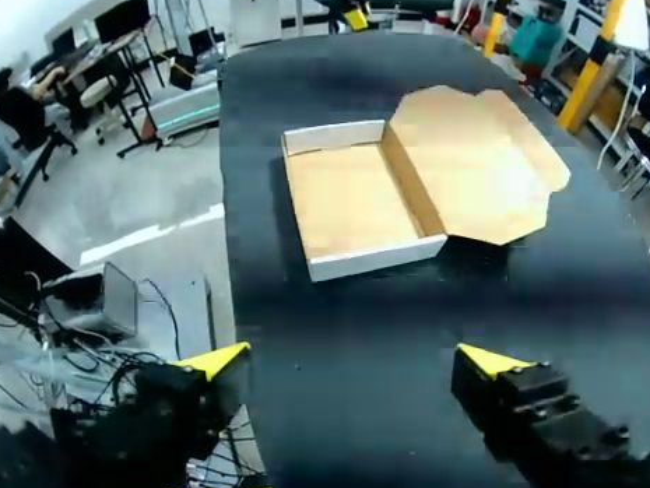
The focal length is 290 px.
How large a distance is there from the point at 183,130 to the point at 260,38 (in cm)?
148.6

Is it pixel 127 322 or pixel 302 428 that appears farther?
pixel 127 322

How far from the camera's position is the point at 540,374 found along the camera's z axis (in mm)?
60

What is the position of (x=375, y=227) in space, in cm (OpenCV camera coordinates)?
(5.8, -1.9, 33.7)

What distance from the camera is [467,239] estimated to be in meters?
0.327

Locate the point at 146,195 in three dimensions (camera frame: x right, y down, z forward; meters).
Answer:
(-1.000, -0.262, 1.396)

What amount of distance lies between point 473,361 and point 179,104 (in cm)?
178.3

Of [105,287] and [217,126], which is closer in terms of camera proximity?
[105,287]

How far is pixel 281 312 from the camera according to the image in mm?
294

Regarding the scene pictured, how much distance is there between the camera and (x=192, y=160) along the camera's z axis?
150.2 cm

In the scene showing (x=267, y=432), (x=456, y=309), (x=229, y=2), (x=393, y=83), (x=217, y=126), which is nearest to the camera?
(x=267, y=432)

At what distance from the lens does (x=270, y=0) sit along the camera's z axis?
1949mm

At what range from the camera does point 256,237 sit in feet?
1.118

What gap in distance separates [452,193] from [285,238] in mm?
196

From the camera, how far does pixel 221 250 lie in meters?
1.194

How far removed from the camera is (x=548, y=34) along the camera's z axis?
57.52 inches

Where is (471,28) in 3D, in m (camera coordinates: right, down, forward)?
(1.665, -2.536, 2.422)

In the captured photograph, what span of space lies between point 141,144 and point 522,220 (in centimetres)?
209.7

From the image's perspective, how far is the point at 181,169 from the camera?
57.90 inches

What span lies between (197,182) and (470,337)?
1.465 meters

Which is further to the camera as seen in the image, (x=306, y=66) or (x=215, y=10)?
(x=215, y=10)

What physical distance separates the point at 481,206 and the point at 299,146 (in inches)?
9.65

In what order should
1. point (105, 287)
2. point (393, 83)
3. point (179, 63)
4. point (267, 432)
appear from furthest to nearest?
point (179, 63), point (105, 287), point (393, 83), point (267, 432)
